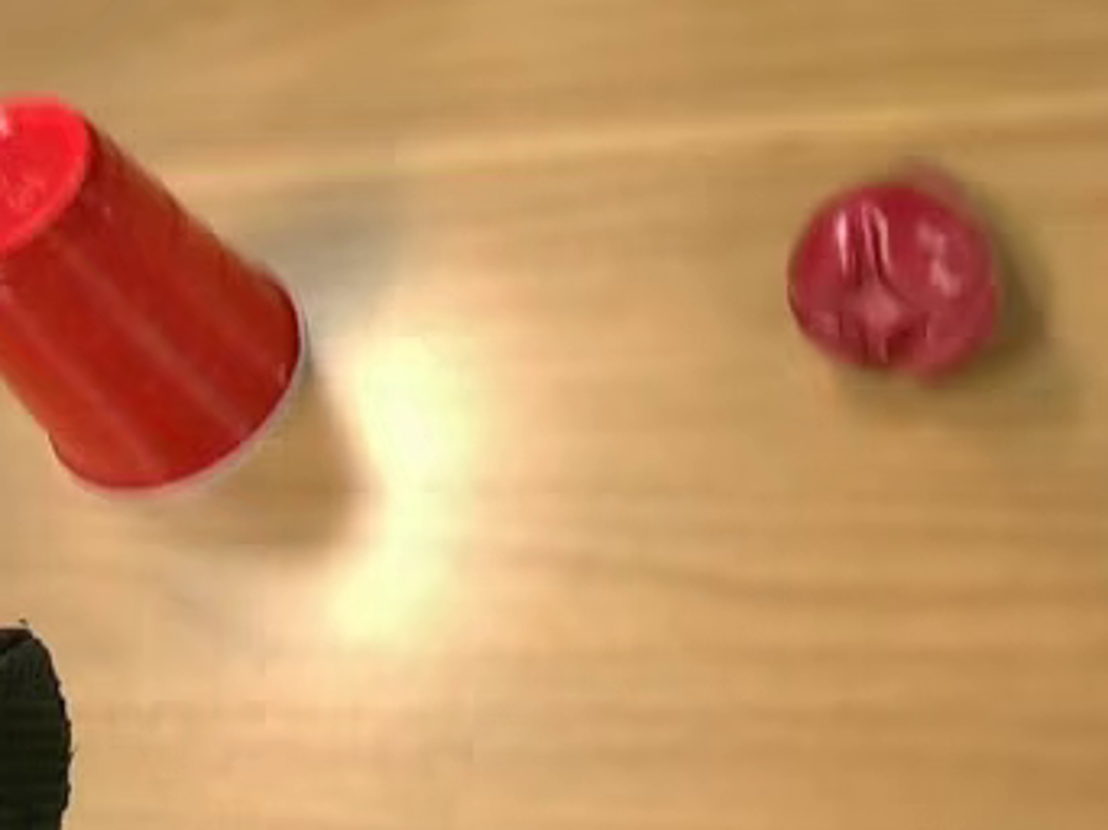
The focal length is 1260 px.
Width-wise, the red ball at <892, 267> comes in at 6.1 cm.
